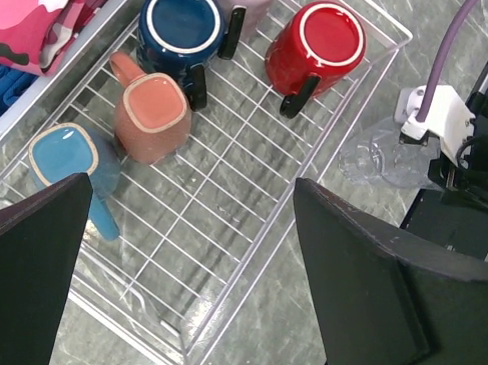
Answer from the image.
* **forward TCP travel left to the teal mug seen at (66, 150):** 110 mm
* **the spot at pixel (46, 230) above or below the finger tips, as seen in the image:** below
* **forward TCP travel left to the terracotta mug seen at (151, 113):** 146 mm
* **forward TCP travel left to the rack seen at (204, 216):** 146 mm
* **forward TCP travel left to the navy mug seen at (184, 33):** 232 mm
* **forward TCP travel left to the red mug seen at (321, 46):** 241 mm
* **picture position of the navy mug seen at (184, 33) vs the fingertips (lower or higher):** higher
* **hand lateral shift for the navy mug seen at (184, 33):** 18 mm to the left
